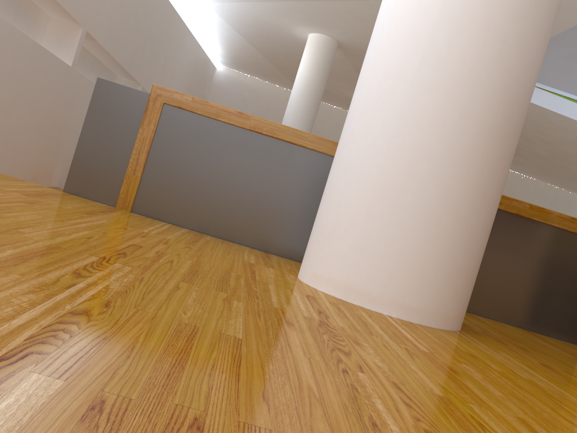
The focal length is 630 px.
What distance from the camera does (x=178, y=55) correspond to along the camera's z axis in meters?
7.75

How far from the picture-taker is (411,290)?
1399 mm

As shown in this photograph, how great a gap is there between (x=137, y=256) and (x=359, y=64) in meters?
8.61

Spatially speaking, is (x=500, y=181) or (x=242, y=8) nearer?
(x=500, y=181)

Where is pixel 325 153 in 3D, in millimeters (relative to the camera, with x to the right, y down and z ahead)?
(120, -205, 2045)

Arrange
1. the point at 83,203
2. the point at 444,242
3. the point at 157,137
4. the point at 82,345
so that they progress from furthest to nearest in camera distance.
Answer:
the point at 157,137 > the point at 83,203 > the point at 444,242 > the point at 82,345

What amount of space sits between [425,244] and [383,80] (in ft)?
1.30

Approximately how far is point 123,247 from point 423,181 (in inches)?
25.8

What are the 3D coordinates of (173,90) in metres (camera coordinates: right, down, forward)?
(-0.37, -0.40, 2.00)

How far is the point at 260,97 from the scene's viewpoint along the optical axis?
42.1 ft

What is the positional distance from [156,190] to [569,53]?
13328 mm

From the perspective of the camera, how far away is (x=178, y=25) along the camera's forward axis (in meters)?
7.14

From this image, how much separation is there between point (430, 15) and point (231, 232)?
95 centimetres

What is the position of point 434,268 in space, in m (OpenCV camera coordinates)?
(0.33, 0.12, 1.40)

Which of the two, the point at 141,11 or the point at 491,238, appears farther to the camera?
the point at 141,11

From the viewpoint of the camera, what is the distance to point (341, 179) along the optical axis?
4.92 ft

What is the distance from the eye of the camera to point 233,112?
2018mm

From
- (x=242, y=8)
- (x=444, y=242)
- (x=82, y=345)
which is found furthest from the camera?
(x=242, y=8)

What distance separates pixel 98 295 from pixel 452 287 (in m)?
0.91

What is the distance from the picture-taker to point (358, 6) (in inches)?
285

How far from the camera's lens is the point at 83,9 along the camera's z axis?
12.8ft

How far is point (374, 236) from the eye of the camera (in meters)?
1.41

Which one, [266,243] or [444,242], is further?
[266,243]
